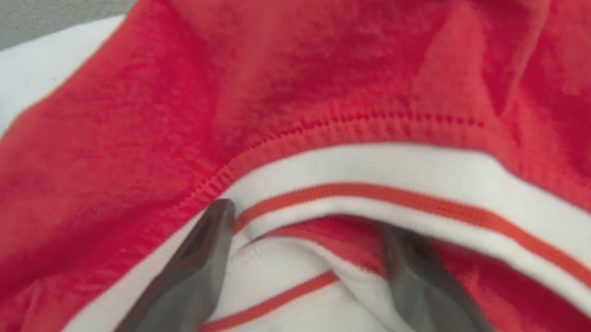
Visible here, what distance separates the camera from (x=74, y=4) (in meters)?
0.176

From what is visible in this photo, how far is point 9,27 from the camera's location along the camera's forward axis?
17.5 cm

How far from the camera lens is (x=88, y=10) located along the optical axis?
17.2 centimetres

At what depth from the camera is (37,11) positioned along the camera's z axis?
0.586 feet
